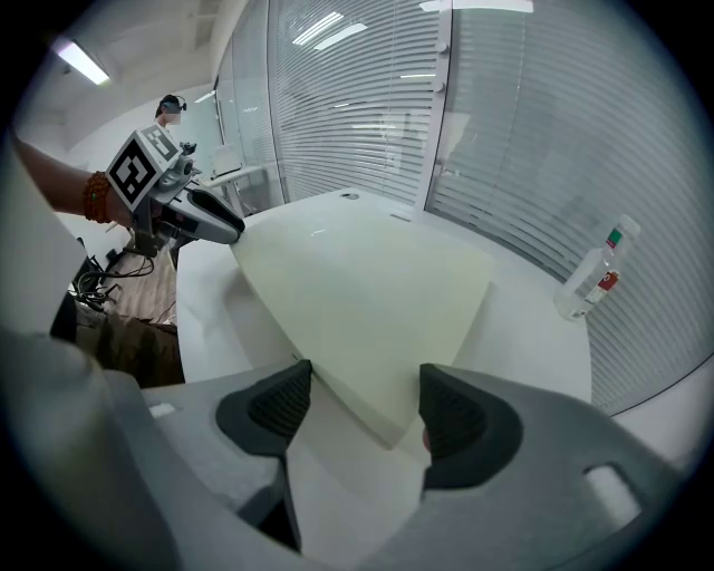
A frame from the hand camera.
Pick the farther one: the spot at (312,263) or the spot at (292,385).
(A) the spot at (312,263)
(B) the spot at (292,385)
(A)
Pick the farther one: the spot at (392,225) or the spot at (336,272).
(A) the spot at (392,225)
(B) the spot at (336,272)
(A)
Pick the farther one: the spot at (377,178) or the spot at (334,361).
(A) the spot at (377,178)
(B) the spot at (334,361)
(A)
